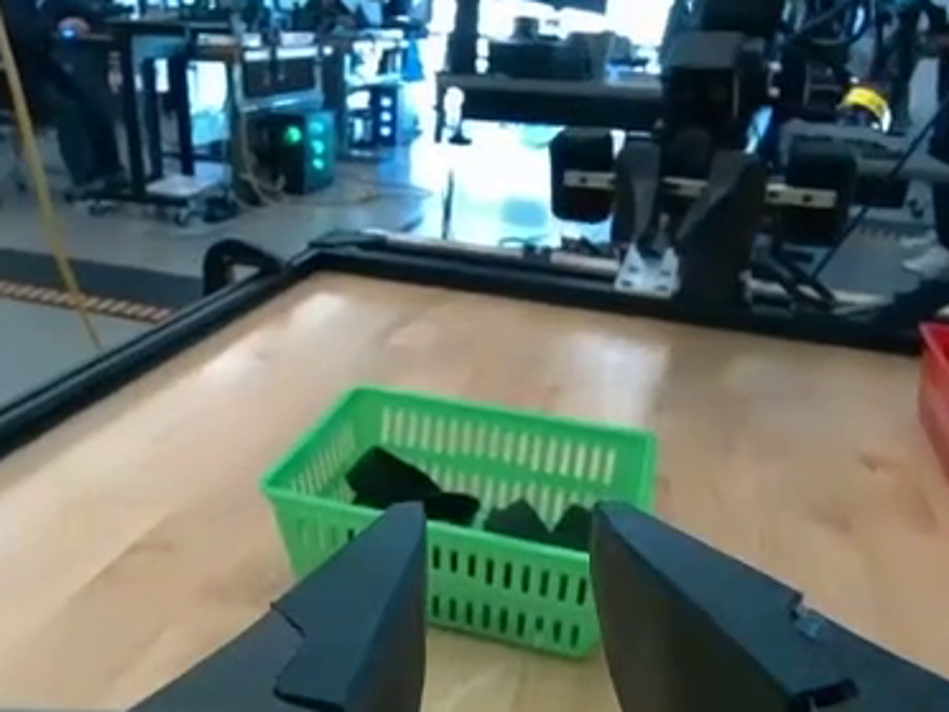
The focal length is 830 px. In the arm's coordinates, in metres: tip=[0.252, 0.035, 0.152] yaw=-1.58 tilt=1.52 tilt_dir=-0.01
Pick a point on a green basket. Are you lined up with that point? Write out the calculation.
Green basket: pixel (508, 590)
Going straight down, the gripper lands: below the picture
Gap right in the picture ≈ 0.025 m
Gap up in the picture ≈ 0.173 m
Picture right, in the arm's axes = (cos(yaw), sin(yaw)) = (cos(-1.58), sin(-1.58)) = (-0.009, -1.000)
Picture up, in the arm's axes = (-sin(yaw), cos(yaw)) = (1.000, -0.009)
Move = gap right * picture right + gap up * picture up = 0.025 * (-0.009, -1.000) + 0.173 * (1.000, -0.009) = (0.173, -0.027) m
Target = tip + move = (0.252, 0.035) + (0.173, -0.027) = (0.425, 0.008) m
Length of the move = sqrt(0.173^2 + (-0.027)^2) = 0.175 m
Lined up (within 0.02 m)? 0.175 >= 0.02, so no
